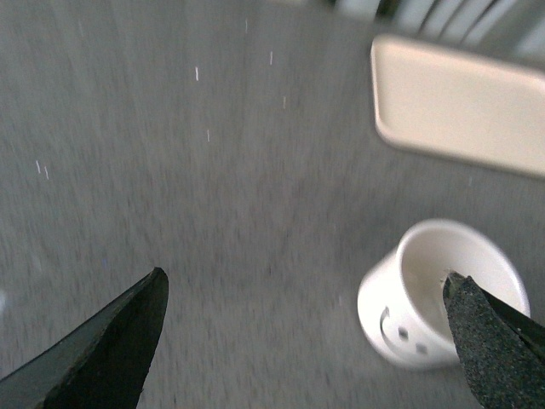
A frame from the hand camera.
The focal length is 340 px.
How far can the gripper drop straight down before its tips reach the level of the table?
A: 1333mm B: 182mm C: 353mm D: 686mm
B
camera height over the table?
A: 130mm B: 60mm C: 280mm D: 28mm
C
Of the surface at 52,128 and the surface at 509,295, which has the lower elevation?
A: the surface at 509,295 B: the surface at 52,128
B
